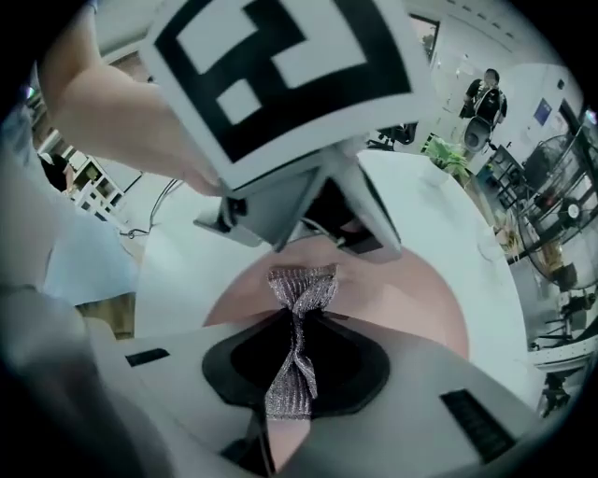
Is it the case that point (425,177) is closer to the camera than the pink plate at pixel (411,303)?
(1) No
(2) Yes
1
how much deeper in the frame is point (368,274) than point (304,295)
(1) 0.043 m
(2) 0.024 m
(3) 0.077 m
1
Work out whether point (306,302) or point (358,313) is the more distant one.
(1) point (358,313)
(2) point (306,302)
1
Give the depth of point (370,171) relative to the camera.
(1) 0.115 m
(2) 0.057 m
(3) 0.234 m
3
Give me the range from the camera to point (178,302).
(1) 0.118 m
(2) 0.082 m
1
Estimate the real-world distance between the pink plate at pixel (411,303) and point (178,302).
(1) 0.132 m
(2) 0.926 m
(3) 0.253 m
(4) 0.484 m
3
